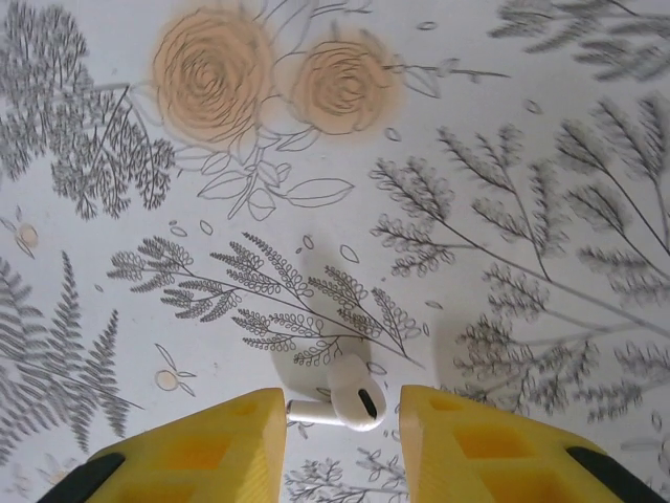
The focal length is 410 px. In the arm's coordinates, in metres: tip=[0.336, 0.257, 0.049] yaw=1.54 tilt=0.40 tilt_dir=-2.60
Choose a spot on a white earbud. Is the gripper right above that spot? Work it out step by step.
White earbud: pixel (357, 408)
Going straight down, the gripper lands at: (366, 352)
Gap right in the picture ≈ -0.001 m
Gap up in the picture ≈ -0.012 m
Picture right, in the arm's axes = (cos(yaw), sin(yaw)) = (cos(1.54), sin(1.54)) = (0.031, 1.000)
Picture up, in the arm's axes = (-sin(yaw), cos(yaw)) = (-1.000, 0.031)
Move = gap right · picture right + gap up · picture up = -0.001 · (0.031, 1.000) + (-0.012) · (-1.000, 0.031) = (0.012, -0.001) m
Target = tip + move = (0.336, 0.257) + (0.012, -0.001) = (0.348, 0.256) m
Distance to move = √(0.012² + (-0.001)²) = 0.012 m
Lined up (within 0.02 m)? 0.012 < 0.02, so yes
